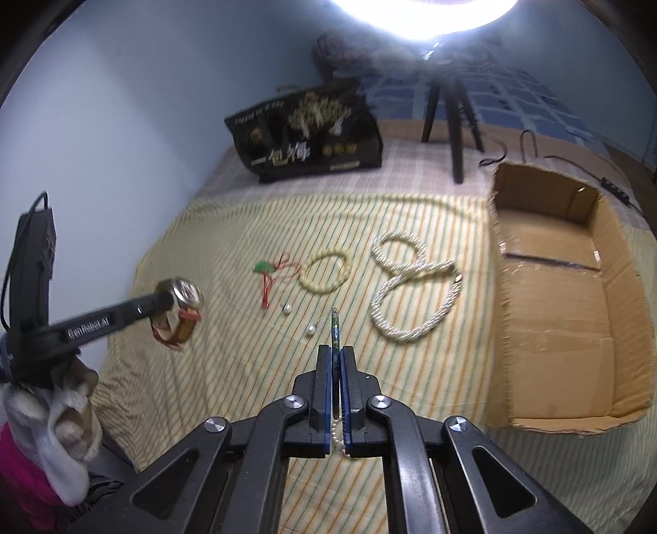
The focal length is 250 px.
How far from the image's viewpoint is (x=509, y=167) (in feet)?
0.668

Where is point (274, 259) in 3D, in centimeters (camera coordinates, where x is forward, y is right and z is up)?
(31.5, -7.1, 3.3)

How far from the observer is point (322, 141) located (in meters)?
0.339

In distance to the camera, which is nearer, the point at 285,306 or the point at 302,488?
the point at 302,488

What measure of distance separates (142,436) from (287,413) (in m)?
0.340

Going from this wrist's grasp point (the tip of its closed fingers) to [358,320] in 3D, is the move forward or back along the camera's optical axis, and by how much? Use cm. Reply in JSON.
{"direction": "forward", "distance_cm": 10.8}

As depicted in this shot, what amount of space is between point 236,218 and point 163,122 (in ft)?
1.068

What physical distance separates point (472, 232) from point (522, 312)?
107 mm

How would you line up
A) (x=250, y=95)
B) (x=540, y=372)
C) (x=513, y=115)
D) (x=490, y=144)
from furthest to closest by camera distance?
(x=250, y=95)
(x=513, y=115)
(x=490, y=144)
(x=540, y=372)

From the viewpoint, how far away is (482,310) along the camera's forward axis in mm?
202

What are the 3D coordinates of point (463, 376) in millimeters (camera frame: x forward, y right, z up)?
(181, 111, -76)

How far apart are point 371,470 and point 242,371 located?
0.162m

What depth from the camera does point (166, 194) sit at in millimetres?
444

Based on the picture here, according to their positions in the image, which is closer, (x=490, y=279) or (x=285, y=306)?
(x=490, y=279)

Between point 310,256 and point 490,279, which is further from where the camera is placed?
point 310,256

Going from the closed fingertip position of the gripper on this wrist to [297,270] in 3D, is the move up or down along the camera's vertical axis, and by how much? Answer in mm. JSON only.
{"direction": "up", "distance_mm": 54}

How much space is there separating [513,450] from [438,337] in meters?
0.127

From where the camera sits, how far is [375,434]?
6.5cm

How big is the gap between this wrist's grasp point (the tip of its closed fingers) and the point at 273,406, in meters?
0.058

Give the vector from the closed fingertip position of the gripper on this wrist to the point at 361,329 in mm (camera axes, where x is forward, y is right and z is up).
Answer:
(103, 27, -5)

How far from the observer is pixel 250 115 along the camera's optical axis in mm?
320

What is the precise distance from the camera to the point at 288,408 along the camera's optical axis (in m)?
0.074

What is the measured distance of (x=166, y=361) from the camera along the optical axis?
0.924 ft

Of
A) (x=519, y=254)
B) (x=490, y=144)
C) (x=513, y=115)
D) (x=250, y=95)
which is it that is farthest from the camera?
(x=250, y=95)

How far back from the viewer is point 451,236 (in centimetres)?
25.3

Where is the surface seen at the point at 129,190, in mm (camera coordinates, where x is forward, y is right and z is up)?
(358, -401, 189)
